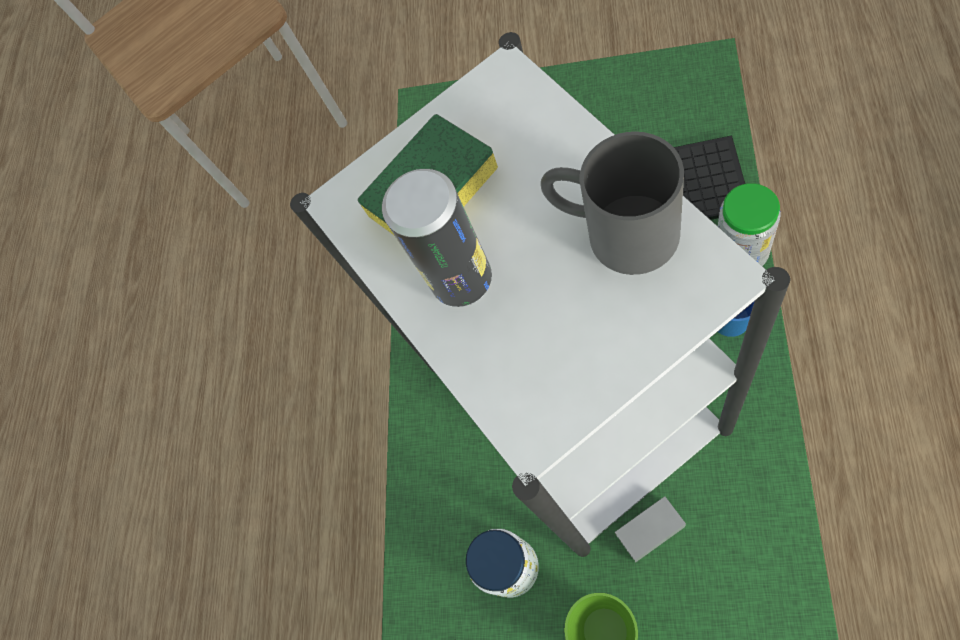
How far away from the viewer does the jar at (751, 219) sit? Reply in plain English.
It's 100.0 cm away.
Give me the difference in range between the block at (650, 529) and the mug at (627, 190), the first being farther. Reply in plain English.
Depth difference is 34.4 cm.
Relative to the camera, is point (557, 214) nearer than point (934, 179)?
yep
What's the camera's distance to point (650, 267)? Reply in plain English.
61.3 cm from the camera.
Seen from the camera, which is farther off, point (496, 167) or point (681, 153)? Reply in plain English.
Point (681, 153), it's more distant.
